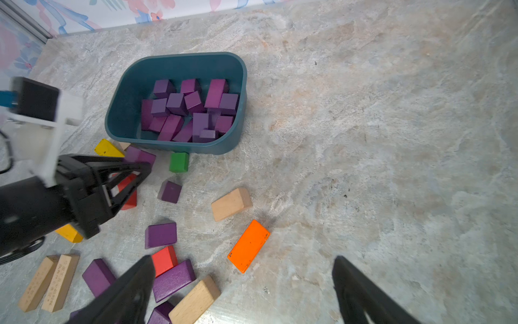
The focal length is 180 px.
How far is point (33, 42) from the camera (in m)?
0.564
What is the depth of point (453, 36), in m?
0.329
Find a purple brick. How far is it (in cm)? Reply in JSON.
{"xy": [180, 276], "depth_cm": 27.6}
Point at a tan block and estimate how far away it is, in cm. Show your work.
Location: (234, 203)
Edges: (213, 211), (249, 195)
Size in pixels = √((249 − 213)² + (211 − 195)²) = 39 px
Real size ≈ 6.7 cm
Depth = focal length × real size / size in pixels = 180 × 6.7 / 39 = 30.9 cm
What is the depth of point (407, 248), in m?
0.246
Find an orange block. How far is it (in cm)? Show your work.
Location: (241, 255)
Edges: (239, 239), (258, 252)
Size in pixels = √((258 − 239)² + (252 − 239)²) = 23 px
Real size ≈ 3.1 cm
Depth = focal length × real size / size in pixels = 180 × 3.1 / 23 = 24.3 cm
